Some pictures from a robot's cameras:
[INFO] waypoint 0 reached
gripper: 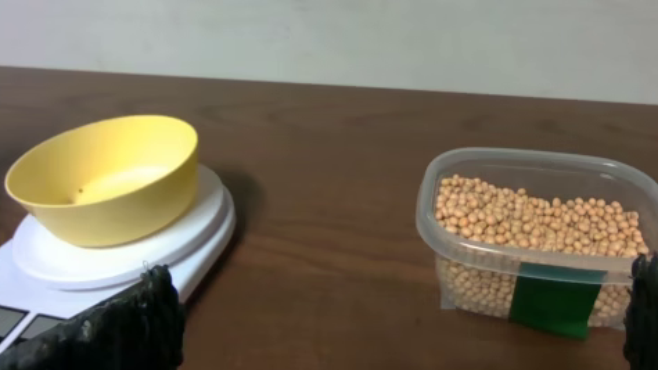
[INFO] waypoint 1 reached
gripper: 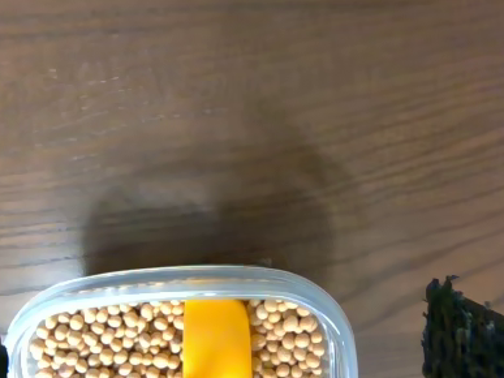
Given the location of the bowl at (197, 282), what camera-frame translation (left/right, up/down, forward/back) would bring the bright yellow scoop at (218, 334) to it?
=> 9 millimetres left, 24 millimetres up and 4 millimetres back
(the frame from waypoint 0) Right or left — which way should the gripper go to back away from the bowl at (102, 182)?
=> right
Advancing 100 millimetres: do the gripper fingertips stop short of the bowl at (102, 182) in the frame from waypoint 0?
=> yes
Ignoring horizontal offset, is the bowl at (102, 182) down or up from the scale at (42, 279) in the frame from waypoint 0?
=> up
